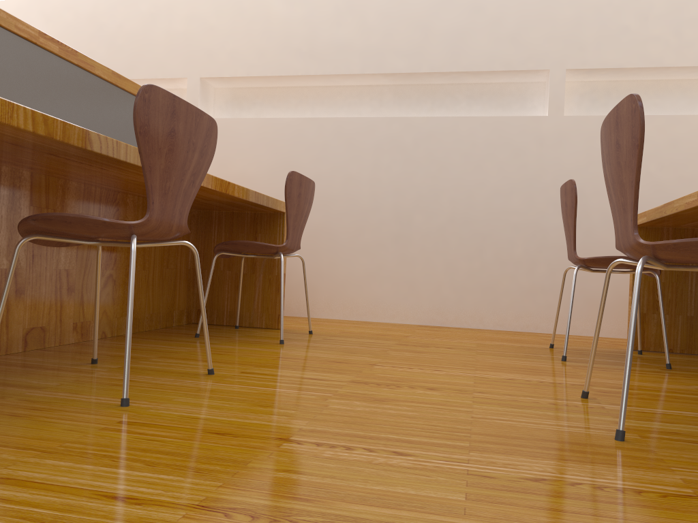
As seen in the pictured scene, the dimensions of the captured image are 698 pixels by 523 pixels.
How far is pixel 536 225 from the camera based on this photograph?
3.36 meters

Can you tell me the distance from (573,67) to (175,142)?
2.66m

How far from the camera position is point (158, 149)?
1354 mm

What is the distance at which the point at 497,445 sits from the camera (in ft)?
3.60

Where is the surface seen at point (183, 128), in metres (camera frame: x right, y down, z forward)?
(-0.39, -0.31, 1.43)

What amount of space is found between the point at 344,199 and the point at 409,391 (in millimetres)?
2176

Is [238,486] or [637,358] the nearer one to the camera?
[238,486]

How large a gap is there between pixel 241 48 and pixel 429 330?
82.6 inches

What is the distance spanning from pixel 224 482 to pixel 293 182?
5.55 ft

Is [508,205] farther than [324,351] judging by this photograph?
Yes

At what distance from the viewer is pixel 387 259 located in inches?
139

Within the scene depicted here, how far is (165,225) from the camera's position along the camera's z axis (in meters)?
1.45

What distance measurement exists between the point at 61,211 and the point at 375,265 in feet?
6.27

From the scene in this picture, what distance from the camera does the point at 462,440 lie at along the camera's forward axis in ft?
3.65

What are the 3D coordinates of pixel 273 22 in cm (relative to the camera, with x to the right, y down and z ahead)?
(-46, -148, 372)

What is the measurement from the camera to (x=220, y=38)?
12.5 feet

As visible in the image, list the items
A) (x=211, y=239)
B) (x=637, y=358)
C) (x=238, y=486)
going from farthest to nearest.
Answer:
(x=211, y=239)
(x=637, y=358)
(x=238, y=486)

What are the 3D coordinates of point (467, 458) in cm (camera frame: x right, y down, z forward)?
(20, 33, 101)

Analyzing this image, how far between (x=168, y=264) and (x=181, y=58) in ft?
5.76

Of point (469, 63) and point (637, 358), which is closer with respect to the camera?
point (637, 358)

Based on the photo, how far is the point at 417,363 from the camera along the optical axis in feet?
6.60

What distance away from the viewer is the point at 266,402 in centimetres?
134

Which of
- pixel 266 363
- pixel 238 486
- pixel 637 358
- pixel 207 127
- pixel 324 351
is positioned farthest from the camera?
pixel 637 358
